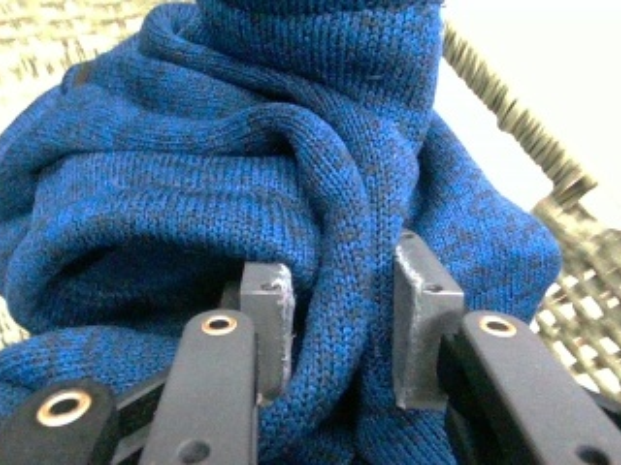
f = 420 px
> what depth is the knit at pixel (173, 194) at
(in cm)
Its depth is about 8.7 cm.
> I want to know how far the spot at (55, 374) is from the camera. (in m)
I'd say 0.078 m.
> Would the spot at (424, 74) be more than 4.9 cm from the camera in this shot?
yes
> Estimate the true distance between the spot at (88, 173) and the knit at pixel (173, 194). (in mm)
Looks like 23 mm.
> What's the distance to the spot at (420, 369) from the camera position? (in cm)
Depth: 8.1 cm.
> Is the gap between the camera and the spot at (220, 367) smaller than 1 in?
no
